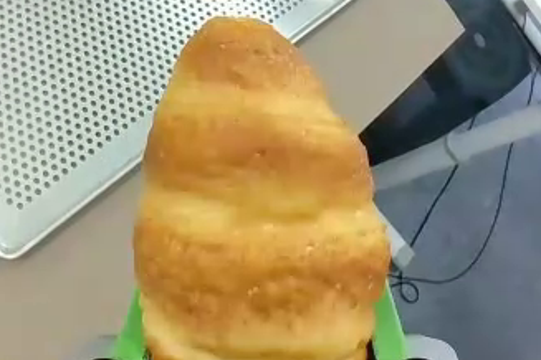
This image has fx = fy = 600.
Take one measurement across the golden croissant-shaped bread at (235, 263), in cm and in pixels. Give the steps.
Real span: about 4.6 cm
Endpoints: (136, 263), (386, 263)
Span in pixels = 386 - 136 = 250 px
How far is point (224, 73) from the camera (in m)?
0.11
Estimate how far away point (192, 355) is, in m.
0.10
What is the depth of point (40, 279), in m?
0.39
